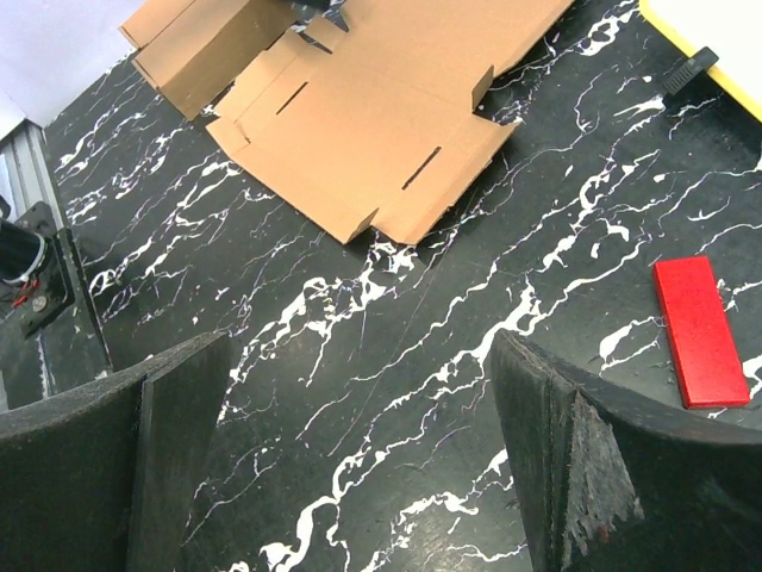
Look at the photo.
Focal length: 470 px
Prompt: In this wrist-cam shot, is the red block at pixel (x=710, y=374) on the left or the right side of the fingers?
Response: right

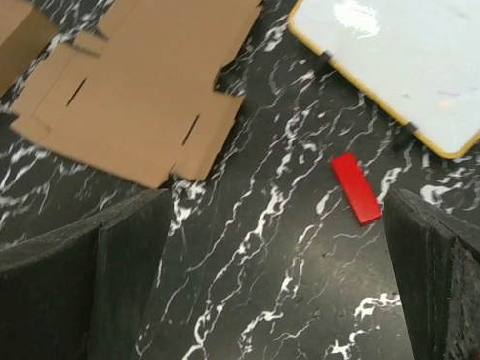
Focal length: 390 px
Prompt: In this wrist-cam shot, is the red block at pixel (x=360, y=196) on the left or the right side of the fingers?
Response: right

